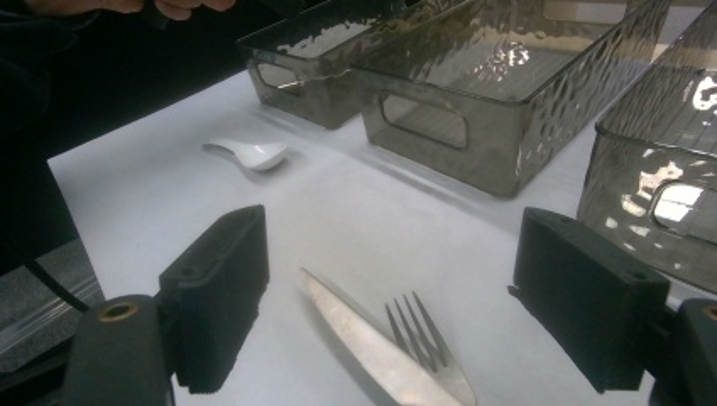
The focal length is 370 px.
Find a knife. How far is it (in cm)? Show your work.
Location: (411, 386)
Opposite edges: (359, 360), (383, 334)
Apparent span = sqrt((383 - 359)^2 + (360 - 334)^2) = 35 px
Physical span: about 1.7 cm
Distance from the camera = focal length * physical span / apparent span = 370 * 1.7 / 35 = 18.0 cm
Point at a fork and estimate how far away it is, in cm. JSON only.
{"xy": [432, 354], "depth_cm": 18.9}
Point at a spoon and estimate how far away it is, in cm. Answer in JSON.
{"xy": [259, 156], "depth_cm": 35.0}
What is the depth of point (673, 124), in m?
0.284
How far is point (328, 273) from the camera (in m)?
0.242
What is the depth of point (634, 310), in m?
0.068
